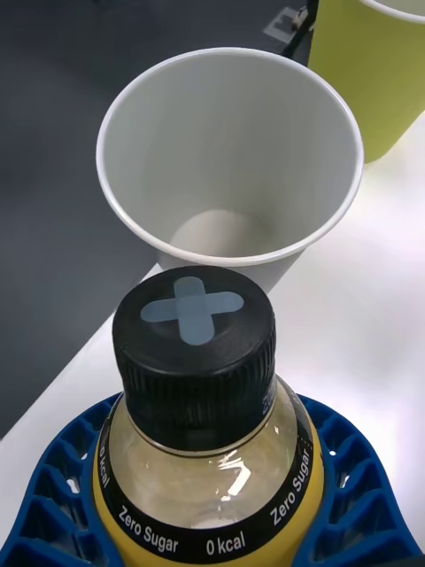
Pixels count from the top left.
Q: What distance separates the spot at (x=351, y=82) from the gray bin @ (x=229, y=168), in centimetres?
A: 17.3 centimetres.
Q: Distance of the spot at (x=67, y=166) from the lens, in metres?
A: 1.490 metres.
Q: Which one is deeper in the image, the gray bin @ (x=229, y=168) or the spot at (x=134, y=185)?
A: The gray bin @ (x=229, y=168).
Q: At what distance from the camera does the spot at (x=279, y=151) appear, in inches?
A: 14.9 inches.
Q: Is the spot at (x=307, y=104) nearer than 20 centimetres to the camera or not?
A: No.
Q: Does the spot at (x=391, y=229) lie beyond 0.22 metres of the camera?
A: Yes.
